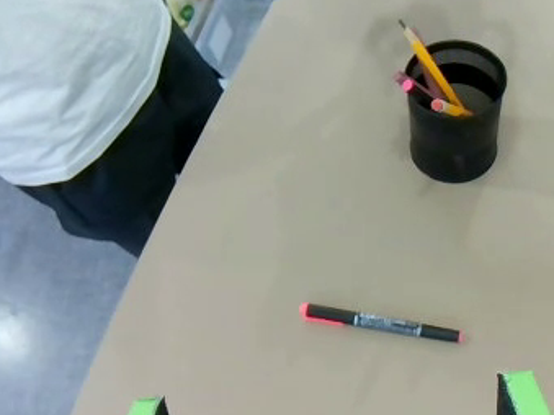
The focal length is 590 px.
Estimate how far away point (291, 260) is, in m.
0.524
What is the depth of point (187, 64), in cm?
90.6
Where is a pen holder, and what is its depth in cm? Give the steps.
Location: (453, 149)
Edge pixels: (446, 182), (463, 41)
Span in the image = √((463 − 446)² + (182 − 41)²) = 142 px
True span ≈ 12.7 cm
Distance from the camera = focal length × true span ÷ span in the image = 590 × 12.7 ÷ 142 = 52.8 cm
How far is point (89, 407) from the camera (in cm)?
49.4
